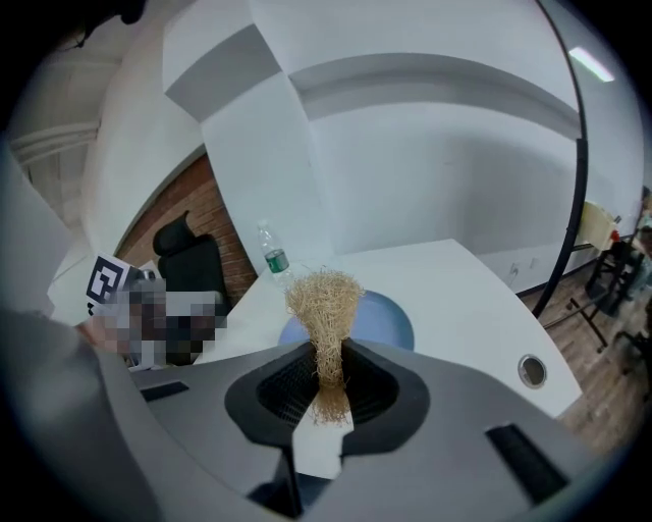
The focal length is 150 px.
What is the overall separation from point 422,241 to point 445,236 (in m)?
0.123

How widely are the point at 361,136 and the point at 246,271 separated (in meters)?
1.042

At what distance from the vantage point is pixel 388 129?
1.552 feet

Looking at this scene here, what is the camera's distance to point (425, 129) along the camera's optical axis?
43.8 centimetres

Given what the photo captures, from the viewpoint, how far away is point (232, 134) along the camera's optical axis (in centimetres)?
44.9

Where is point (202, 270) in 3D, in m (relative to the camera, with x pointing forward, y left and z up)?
(0.630, 0.615, -0.045)

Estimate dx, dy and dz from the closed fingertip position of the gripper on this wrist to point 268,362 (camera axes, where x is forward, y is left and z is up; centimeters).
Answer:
(-4.0, 2.3, 0.3)

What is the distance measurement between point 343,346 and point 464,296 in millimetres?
348

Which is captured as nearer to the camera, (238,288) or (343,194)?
(343,194)

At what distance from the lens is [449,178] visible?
1.660 ft

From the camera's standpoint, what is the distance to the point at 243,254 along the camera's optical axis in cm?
95.3

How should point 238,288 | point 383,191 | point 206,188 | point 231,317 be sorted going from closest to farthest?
point 231,317 → point 383,191 → point 206,188 → point 238,288

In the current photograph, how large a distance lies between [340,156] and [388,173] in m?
0.204

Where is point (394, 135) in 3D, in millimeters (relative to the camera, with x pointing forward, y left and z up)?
(477, -259, 495)

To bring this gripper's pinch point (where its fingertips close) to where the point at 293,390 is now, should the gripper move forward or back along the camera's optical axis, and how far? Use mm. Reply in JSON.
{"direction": "back", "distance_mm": 37}

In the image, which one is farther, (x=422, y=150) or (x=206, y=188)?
(x=206, y=188)

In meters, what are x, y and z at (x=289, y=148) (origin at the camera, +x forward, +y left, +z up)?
(0.471, 0.138, 0.405)

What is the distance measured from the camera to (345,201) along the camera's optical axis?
0.623m

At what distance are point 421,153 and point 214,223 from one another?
119.7 cm

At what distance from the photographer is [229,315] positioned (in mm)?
421

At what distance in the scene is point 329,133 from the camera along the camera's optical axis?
50.5 centimetres

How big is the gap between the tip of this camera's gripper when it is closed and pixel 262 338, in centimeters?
29.3

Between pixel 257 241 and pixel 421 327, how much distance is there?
681 mm

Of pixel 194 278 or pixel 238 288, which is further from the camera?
pixel 238 288

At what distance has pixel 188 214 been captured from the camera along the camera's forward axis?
0.843 m

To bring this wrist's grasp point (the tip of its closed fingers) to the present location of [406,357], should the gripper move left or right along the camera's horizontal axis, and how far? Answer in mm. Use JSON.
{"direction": "right", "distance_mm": 49}

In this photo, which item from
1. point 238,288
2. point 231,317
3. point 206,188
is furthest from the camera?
point 238,288
